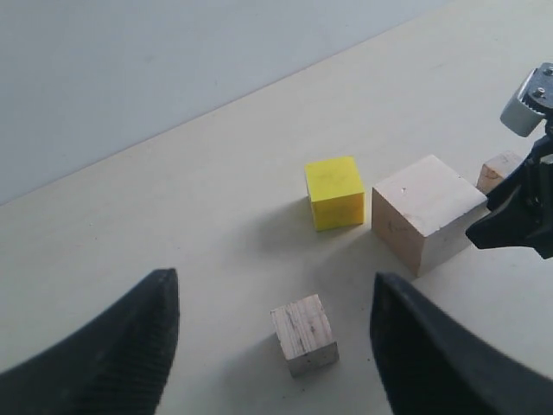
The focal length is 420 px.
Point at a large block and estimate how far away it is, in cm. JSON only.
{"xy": [425, 205], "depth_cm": 42.4}
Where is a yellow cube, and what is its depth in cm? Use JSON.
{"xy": [334, 185], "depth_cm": 48.4}
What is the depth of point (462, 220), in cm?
41.9
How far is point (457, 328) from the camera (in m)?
0.09
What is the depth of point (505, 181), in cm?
39.8
